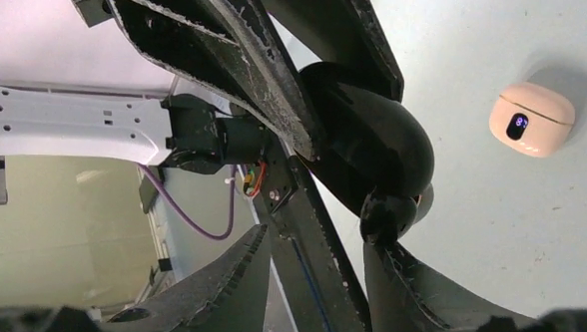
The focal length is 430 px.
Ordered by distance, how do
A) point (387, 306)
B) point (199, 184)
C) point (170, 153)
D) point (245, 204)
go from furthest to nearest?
point (199, 184) → point (245, 204) → point (170, 153) → point (387, 306)

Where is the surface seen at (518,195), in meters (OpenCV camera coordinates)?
(0.168, 0.022, 0.308)

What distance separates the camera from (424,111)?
1.244ft

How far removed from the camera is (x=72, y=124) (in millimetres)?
438

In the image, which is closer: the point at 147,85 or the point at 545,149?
the point at 545,149

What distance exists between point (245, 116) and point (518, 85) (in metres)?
0.394

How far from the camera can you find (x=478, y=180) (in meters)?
0.335

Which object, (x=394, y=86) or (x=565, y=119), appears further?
(x=565, y=119)

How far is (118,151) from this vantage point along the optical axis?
1.551ft

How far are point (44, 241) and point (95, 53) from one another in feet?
3.681

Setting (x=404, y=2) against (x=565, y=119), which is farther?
(x=404, y=2)

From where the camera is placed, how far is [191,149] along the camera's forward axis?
0.502m

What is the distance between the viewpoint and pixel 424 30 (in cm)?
37.7

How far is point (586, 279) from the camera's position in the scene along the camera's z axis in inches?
10.64

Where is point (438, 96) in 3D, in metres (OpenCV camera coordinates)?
(0.126, -0.060, 0.366)

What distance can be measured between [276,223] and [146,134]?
0.203 meters

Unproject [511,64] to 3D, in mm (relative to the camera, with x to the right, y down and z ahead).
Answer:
(162, -76, 312)

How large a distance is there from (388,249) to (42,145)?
418mm

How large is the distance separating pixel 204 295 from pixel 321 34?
0.281 feet

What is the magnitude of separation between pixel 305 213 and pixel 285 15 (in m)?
0.397

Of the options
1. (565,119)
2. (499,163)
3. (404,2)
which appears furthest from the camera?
(404,2)

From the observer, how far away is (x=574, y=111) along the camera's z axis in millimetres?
269

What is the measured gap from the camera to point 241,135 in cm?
56.2
